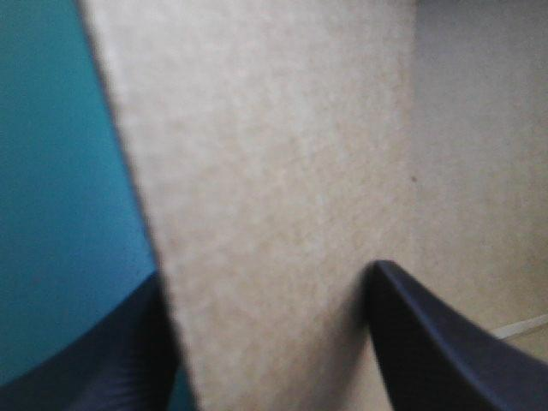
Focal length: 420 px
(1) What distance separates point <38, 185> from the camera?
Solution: 36.0 cm
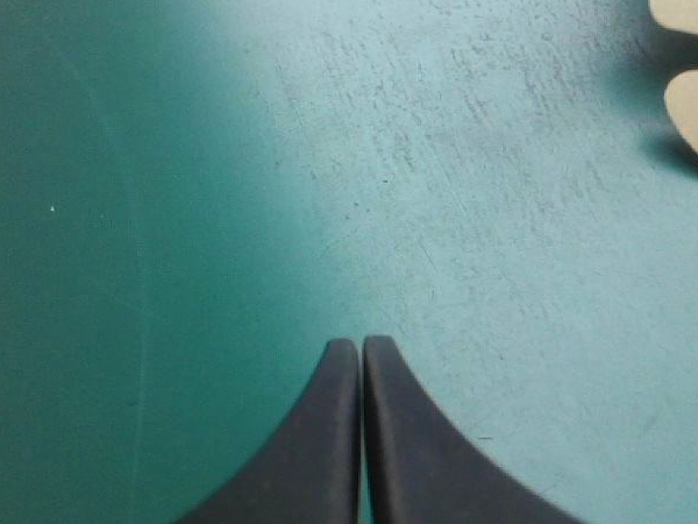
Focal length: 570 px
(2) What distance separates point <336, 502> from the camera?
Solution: 6.6 cm
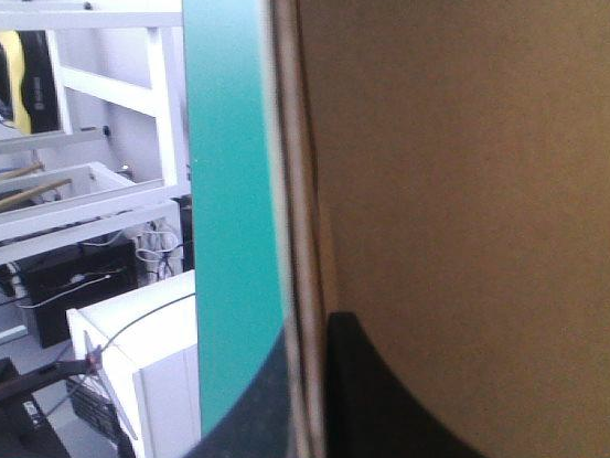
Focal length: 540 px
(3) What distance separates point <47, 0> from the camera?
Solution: 257.9 cm
